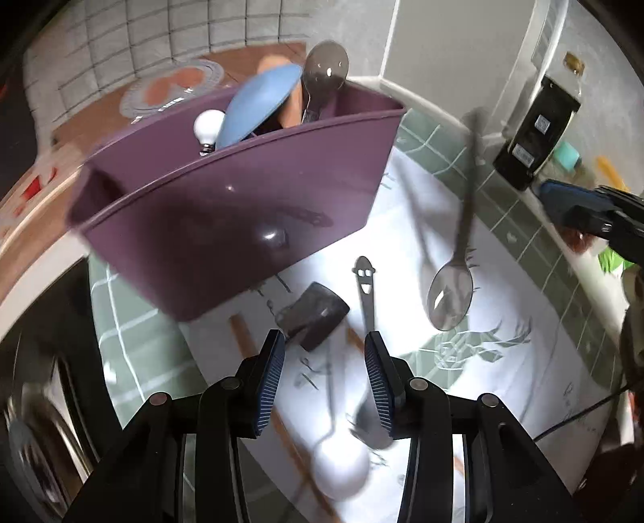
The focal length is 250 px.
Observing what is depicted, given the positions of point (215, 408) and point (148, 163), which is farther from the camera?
point (148, 163)

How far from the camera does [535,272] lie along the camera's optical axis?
0.687ft

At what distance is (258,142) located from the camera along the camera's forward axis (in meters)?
0.09

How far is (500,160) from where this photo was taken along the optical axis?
29.3cm

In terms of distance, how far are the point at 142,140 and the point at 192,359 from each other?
14.5 centimetres

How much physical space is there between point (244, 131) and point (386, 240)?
14.3cm

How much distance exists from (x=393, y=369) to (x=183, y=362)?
0.432ft

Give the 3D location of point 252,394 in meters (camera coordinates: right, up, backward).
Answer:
(-0.023, -0.040, -0.072)

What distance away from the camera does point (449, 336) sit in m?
0.17

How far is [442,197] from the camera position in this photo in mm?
245

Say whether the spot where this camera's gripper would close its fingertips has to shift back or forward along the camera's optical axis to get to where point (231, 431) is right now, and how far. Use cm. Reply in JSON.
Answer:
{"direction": "back", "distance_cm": 7.4}

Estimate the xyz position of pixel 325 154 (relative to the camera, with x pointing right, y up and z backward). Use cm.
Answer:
(0.1, 5.8, -11.3)

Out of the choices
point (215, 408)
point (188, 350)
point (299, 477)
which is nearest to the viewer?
point (215, 408)

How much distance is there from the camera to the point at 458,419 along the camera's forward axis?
0.203 ft

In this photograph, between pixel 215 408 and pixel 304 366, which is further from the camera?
pixel 304 366

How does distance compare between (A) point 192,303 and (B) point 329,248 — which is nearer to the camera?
(A) point 192,303

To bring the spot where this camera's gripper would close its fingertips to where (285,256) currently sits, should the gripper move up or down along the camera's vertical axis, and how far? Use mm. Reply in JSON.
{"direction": "up", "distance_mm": 45}

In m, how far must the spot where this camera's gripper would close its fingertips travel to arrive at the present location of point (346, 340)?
0.04

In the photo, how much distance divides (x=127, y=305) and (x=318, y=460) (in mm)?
175

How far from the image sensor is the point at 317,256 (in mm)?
189

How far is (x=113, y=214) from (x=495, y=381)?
0.841 ft

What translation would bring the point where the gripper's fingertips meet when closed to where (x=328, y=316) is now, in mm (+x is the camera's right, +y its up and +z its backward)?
(4, 5, -36)

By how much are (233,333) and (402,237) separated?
0.16 m

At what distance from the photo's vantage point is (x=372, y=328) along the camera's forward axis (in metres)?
0.17

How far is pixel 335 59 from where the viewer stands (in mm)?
127

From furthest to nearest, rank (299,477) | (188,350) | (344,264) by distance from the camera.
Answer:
(344,264) > (188,350) > (299,477)

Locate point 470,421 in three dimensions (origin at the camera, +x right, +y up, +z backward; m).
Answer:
(0.049, -0.050, -0.060)
